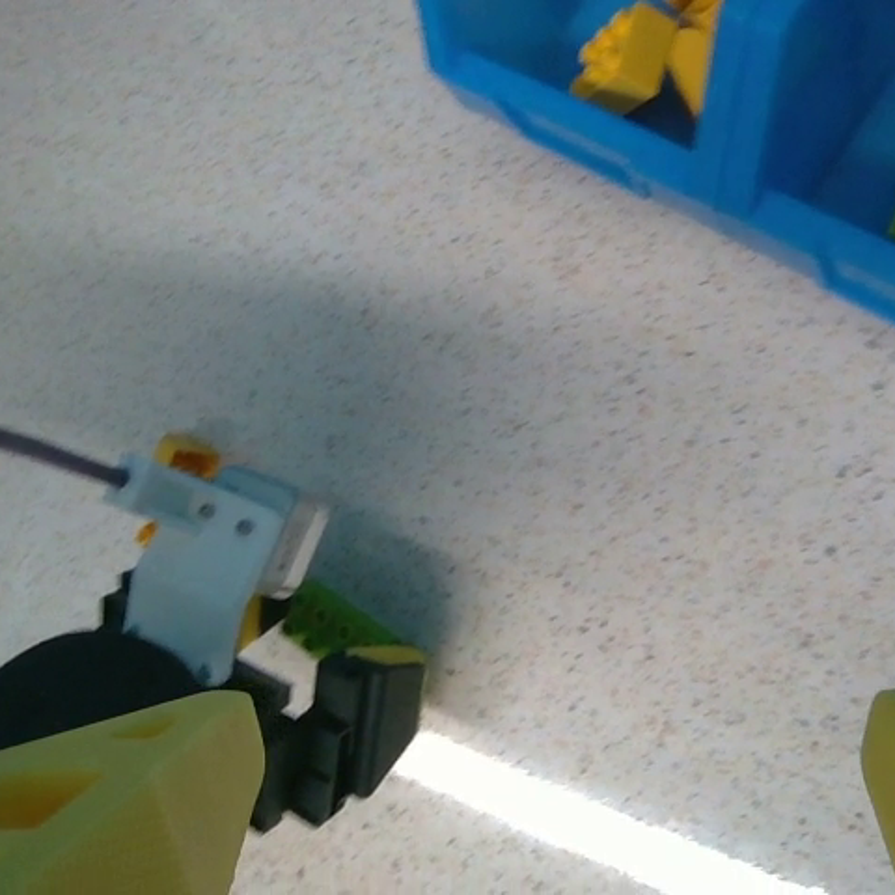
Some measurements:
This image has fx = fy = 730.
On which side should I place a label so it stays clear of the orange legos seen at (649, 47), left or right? left
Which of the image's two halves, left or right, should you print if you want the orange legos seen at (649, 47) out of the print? left
